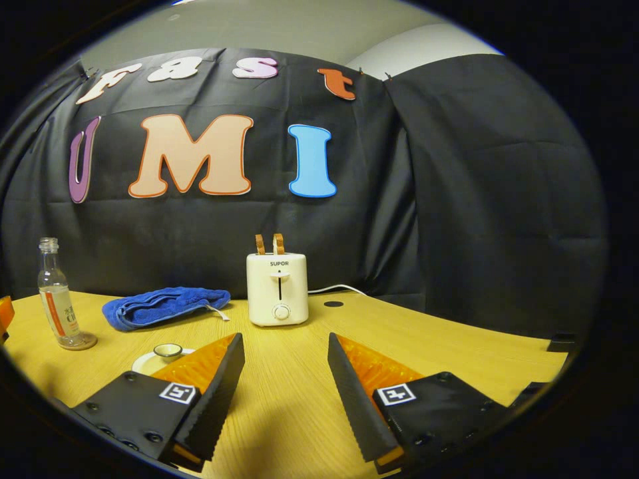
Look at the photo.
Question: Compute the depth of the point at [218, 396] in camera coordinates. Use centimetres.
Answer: about 6.8 cm

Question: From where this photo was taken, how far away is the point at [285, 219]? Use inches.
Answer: about 26.3 in

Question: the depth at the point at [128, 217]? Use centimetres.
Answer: about 44.5 cm

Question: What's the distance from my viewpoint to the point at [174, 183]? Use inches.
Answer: about 19.9 in

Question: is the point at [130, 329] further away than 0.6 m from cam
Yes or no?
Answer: no

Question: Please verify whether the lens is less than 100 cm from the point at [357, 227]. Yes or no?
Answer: yes

